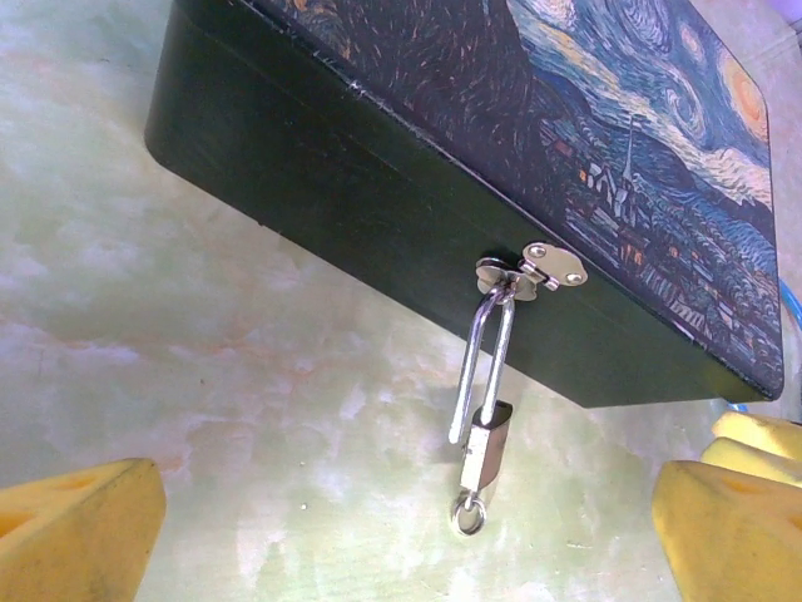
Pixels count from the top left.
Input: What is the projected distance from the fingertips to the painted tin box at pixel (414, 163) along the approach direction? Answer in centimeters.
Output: That'd be 6.0 centimeters.
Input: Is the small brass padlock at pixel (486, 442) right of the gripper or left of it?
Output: Hmm, right.
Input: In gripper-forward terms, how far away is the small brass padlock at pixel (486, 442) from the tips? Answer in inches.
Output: Looks like 2.7 inches.
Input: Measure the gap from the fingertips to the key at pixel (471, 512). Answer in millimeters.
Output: About 124 millimeters straight-line.
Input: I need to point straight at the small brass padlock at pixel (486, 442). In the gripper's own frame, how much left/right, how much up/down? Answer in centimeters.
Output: Go 3.0 centimeters to the right and 6.5 centimeters down.
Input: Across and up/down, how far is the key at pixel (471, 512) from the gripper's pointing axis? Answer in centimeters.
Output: To center the key at pixel (471, 512) on the tool axis, the gripper moves 2.7 centimeters to the right and 10.2 centimeters down.
